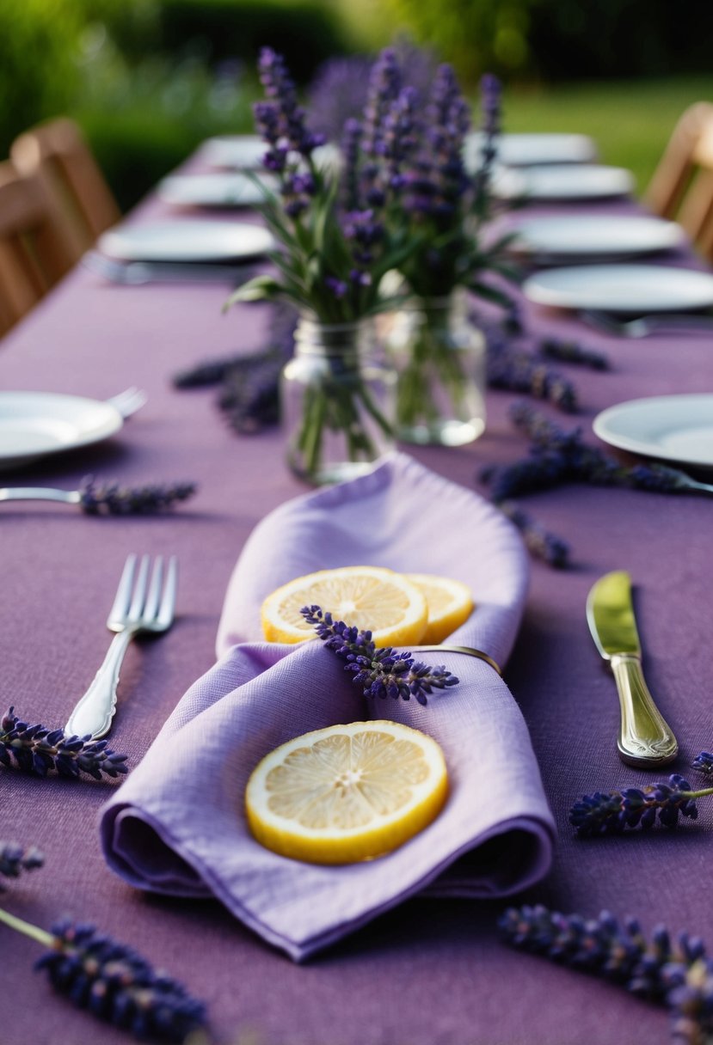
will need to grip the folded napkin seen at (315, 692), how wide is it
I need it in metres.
0.135 m

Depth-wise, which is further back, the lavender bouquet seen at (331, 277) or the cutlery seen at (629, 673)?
the lavender bouquet

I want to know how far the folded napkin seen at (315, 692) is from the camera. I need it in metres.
0.665 m

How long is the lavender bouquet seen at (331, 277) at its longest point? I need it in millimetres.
220 mm

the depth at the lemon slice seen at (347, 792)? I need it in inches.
24.3 in

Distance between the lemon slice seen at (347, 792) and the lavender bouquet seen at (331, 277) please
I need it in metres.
0.365 m

